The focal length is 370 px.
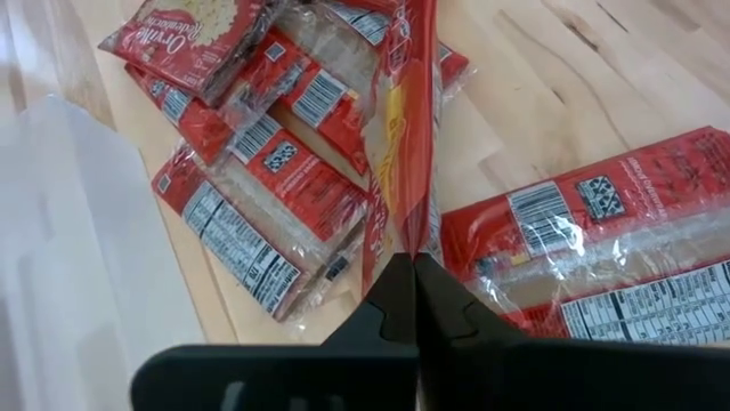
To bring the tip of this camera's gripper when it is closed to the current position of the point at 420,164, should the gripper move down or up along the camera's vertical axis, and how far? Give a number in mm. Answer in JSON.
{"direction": "up", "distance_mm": 32}

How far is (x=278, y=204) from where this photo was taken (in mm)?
258

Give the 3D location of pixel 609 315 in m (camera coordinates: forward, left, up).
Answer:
(0.188, -0.124, -0.055)

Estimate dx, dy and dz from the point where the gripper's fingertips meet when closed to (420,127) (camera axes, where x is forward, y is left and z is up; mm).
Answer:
(17, -7, 46)

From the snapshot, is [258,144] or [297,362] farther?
[258,144]

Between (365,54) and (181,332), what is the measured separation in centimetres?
22.8

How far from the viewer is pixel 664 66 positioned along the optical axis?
21.7 centimetres

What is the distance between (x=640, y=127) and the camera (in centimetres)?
21.3

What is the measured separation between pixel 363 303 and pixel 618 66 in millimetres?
240

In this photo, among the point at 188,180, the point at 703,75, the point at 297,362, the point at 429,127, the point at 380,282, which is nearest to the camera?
the point at 297,362

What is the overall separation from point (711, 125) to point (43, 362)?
0.493 m

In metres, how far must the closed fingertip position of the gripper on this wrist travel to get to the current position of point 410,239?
0.010

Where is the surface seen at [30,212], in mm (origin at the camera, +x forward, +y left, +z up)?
(341, 314, -5)

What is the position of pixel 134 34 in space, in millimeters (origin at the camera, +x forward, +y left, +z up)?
(304, 194, 143)

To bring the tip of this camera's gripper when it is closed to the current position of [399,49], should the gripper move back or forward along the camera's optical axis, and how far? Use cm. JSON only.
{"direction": "forward", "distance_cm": 3.1}

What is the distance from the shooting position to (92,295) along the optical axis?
11.82 inches

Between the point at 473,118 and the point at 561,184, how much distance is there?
2.76 inches

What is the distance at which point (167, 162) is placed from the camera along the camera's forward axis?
0.999 ft

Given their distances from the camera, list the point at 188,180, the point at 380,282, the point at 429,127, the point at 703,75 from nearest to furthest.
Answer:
the point at 380,282
the point at 429,127
the point at 703,75
the point at 188,180

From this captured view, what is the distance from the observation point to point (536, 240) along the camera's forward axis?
0.667ft

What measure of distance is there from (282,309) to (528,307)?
152mm

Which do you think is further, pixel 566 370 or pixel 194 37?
pixel 194 37

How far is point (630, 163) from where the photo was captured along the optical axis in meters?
0.199

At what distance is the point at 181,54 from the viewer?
0.279 metres

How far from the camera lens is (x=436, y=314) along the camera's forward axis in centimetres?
7.1

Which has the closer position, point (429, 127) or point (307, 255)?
point (429, 127)

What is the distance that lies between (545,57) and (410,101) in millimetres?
158
